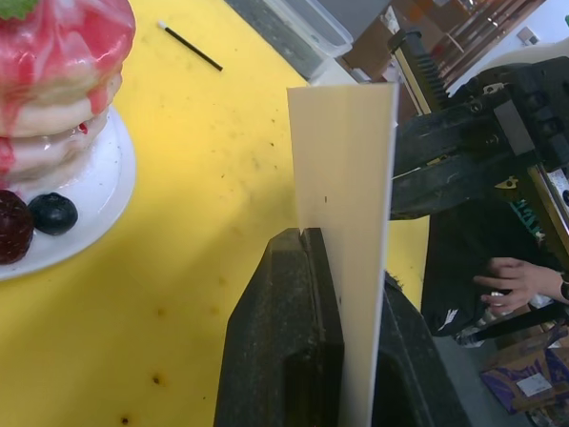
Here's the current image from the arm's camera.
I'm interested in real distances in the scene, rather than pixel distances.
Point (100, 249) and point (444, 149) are 12.1 cm apart.
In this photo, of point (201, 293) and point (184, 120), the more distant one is point (184, 120).
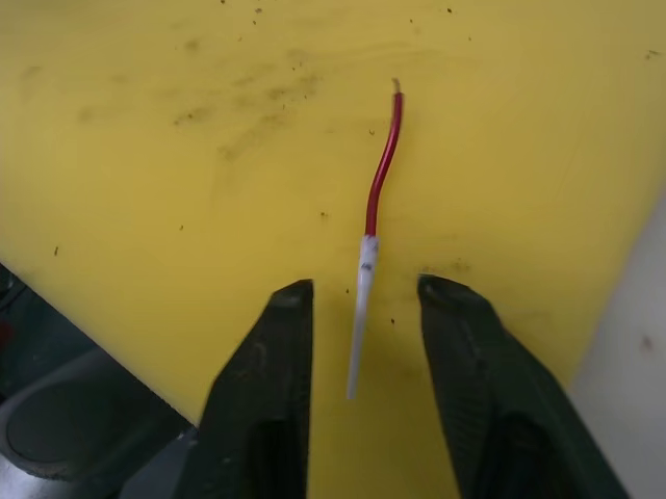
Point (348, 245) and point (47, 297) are 9.4 cm apart.
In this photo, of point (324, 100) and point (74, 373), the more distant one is point (74, 373).
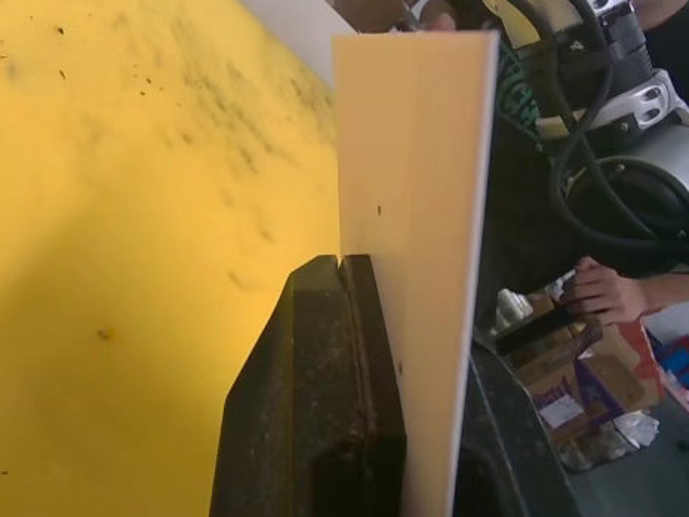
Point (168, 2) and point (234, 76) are 4.5 cm apart.
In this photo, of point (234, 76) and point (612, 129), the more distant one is point (612, 129).
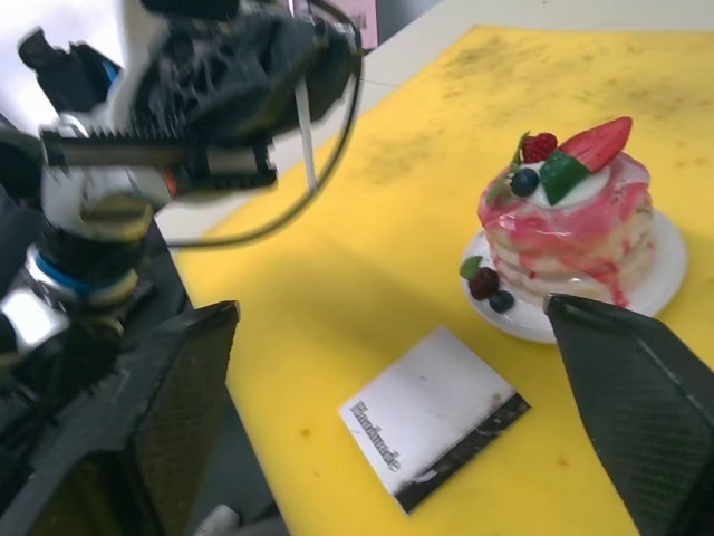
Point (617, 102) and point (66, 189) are 40.2 cm apart.
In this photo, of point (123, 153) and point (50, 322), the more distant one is point (50, 322).
